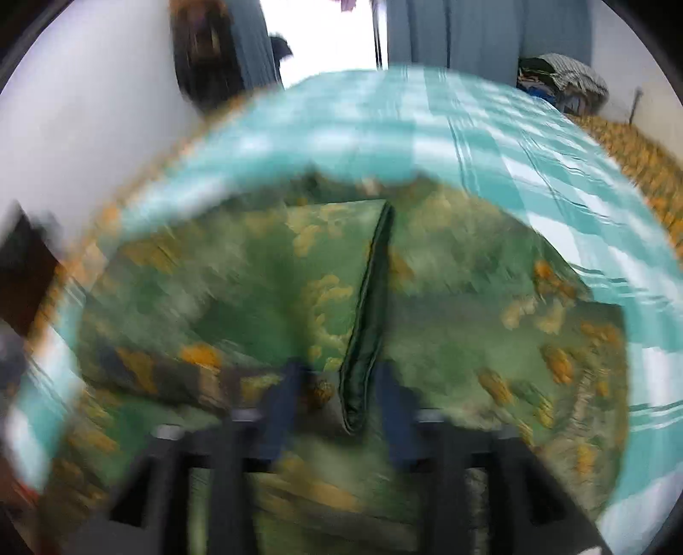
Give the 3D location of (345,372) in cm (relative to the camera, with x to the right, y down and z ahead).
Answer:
(0.4, 4.4, 14.0)

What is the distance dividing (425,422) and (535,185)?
1.386 ft

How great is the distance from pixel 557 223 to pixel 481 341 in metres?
0.264

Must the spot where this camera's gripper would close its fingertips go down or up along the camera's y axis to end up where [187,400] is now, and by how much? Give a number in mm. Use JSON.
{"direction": "down", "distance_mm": 31}

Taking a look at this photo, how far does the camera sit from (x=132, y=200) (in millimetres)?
418

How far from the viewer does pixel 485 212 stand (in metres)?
0.216

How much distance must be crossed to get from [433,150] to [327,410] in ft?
1.327

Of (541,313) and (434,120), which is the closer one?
(541,313)

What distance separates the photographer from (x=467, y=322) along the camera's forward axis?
15.2cm

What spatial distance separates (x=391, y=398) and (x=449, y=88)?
1050 millimetres

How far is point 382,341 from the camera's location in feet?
0.507

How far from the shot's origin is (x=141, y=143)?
4.378ft

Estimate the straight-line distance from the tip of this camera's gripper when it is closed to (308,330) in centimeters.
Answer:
4.0

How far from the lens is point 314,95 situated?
0.640 metres

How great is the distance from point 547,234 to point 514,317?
189 millimetres

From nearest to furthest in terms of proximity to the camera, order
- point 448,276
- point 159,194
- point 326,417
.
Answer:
point 326,417, point 448,276, point 159,194

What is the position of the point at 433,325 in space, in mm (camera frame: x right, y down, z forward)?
(59, 21, 156)

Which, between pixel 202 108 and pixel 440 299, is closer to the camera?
pixel 440 299

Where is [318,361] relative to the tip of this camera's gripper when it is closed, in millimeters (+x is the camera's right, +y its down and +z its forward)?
(-13, 5, 21)

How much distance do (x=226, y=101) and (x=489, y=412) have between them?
2.493m

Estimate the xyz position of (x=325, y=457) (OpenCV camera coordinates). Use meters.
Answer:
(-0.007, 0.085, 0.115)

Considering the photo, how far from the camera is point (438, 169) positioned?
32.3 cm

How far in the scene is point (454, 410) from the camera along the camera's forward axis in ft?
0.400

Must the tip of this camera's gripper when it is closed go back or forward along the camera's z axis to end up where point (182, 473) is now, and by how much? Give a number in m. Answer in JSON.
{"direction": "back", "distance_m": 0.082}

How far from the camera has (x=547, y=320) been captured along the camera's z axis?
13.9 cm

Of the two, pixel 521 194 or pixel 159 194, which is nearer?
pixel 521 194

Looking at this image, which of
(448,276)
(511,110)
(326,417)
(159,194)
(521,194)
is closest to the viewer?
(326,417)
